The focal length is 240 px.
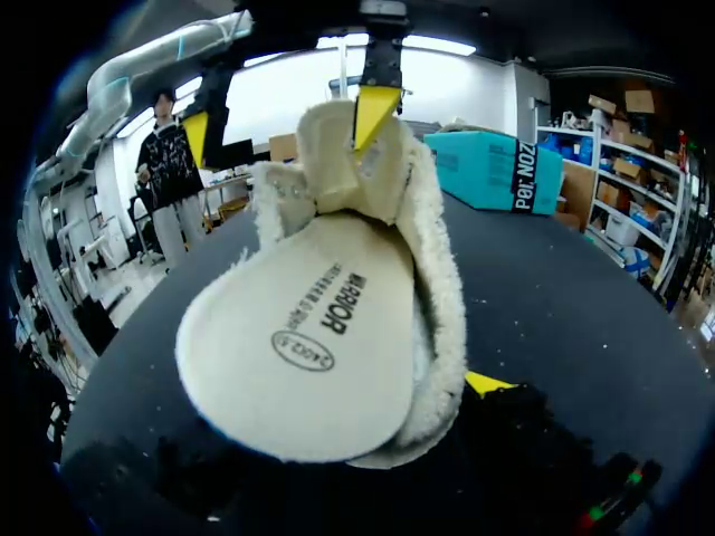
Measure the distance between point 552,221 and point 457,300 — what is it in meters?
0.46

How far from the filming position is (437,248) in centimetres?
9.6

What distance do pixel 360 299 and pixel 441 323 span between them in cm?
3.1

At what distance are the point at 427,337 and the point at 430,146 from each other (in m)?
0.62

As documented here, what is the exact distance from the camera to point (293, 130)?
2.45 m

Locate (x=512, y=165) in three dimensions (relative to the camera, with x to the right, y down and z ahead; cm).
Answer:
(25.4, -21.9, 33.1)

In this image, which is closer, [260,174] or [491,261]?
[260,174]

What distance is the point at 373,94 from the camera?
0.320 feet

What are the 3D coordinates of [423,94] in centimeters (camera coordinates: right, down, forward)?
(72.3, -271.8, 244.8)

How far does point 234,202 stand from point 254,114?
50.41 inches

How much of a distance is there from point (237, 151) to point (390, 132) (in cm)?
325.3

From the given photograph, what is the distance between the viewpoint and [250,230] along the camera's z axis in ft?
1.09

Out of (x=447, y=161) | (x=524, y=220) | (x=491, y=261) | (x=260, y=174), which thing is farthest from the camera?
(x=447, y=161)

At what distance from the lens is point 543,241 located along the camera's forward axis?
27.0cm

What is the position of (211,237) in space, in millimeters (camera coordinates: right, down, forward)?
(-278, -83, 329)

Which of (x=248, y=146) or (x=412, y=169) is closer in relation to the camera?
(x=412, y=169)

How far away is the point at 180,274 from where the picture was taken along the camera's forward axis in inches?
8.90

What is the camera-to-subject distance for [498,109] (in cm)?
253.1

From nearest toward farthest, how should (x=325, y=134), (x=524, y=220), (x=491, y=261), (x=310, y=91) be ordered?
(x=325, y=134)
(x=491, y=261)
(x=524, y=220)
(x=310, y=91)

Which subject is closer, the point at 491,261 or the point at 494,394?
the point at 494,394

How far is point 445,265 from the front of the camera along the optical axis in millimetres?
93

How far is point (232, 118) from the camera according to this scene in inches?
85.68

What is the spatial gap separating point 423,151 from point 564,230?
1.317 feet
